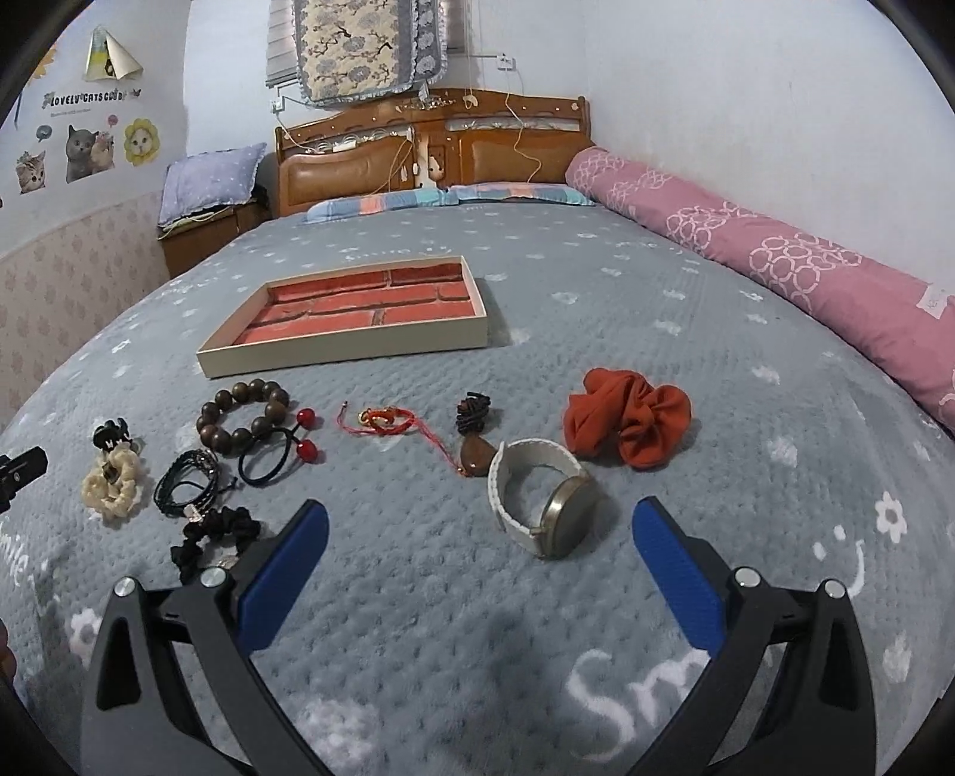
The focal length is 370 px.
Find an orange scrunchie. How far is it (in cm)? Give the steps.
Pixel: (626, 421)
Endpoints: (619, 459), (636, 372)
Span in the image = √((636 − 619)² + (459 − 372)²) = 89 px
Actual span ≈ 5.7 cm
Distance from the camera = focal length × actual span / span in the image = 370 × 5.7 / 89 = 23.7 cm
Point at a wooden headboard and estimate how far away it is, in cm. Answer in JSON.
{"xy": [429, 150], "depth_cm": 162.4}
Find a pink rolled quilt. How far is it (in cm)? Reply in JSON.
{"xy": [776, 262], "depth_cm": 51.9}
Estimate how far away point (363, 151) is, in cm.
158.9
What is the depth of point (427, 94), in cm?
141.4
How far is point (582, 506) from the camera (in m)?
0.178
